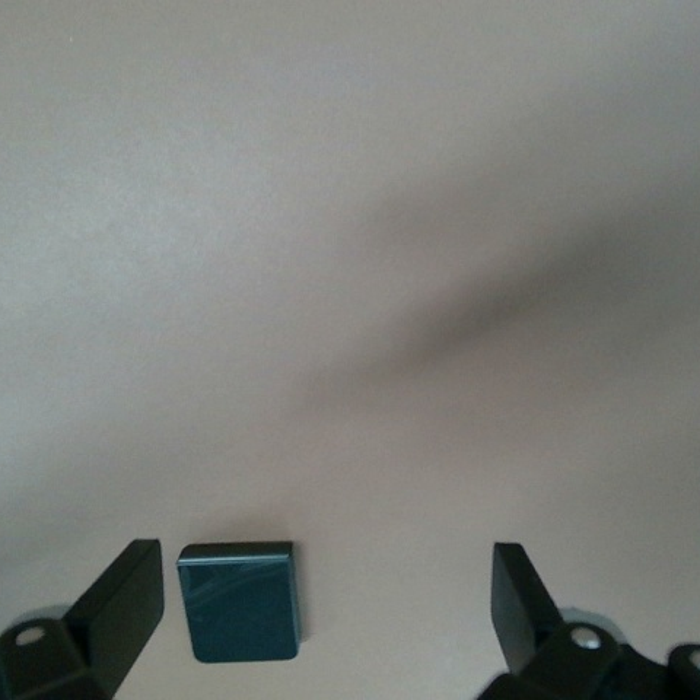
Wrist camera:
Input: i wonder if the phone at (x=239, y=601) is wider than 3 cm
Output: Yes.
Input: Looking at this photo, what's the depth of the phone at (x=239, y=601)?
Output: 35.9 cm.
